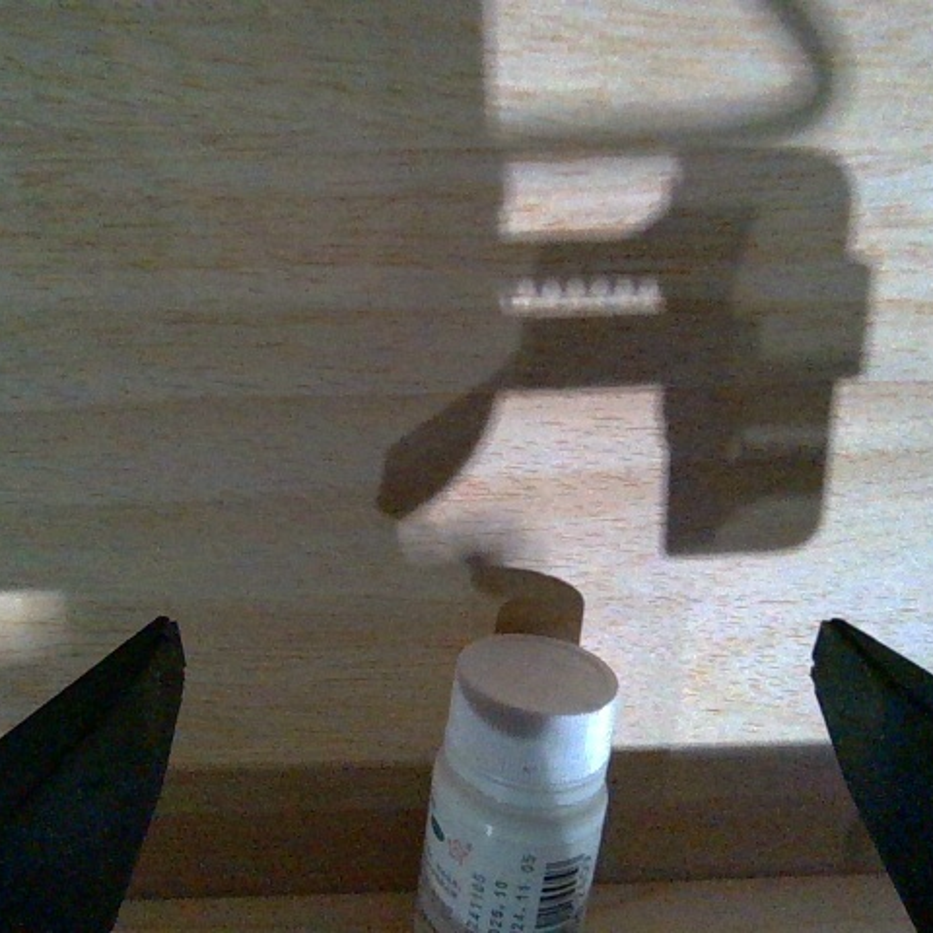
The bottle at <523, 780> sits 2.8 cm from the gripper's fingertips.
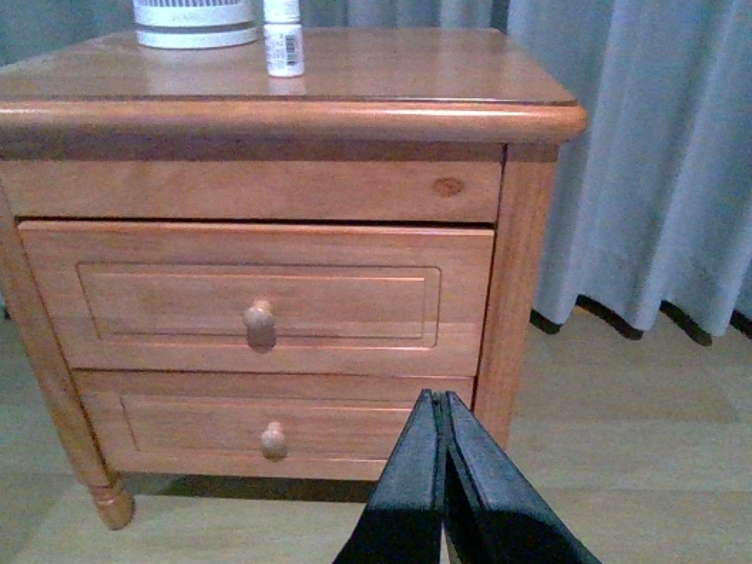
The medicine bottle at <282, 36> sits 41.1 cm from the gripper's fingertips.
